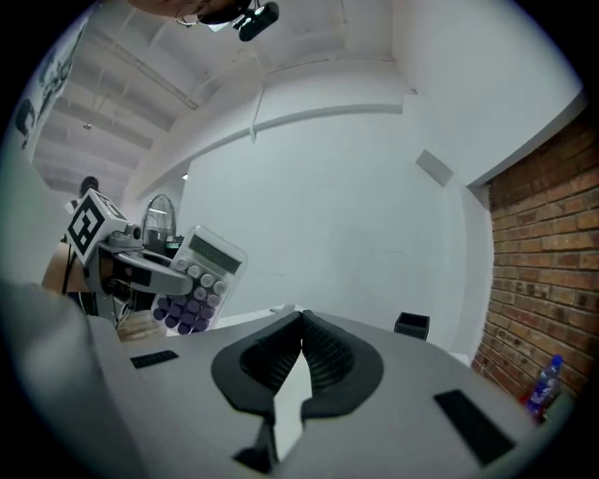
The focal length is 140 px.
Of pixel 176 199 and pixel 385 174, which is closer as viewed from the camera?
pixel 385 174

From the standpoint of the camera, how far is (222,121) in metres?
1.392

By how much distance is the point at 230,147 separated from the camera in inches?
51.83

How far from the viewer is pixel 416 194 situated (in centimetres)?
76.5

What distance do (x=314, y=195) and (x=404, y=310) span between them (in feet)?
3.155

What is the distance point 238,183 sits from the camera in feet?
3.924

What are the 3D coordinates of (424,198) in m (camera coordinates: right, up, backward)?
(0.822, 0.272, -0.747)

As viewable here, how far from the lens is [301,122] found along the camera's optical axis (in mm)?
1083

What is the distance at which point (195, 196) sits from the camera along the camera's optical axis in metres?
1.401

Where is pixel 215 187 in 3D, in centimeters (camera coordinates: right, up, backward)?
(-88.2, 54.0, -129.2)

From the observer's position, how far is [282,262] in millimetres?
983

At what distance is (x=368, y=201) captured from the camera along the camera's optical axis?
858mm

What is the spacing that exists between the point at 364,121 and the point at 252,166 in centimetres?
105.6

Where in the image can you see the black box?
(412, 324)

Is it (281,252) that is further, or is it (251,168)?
(251,168)

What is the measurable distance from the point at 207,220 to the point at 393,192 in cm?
162.6

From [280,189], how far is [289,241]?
0.418m

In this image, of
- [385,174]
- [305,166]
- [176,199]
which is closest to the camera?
[385,174]
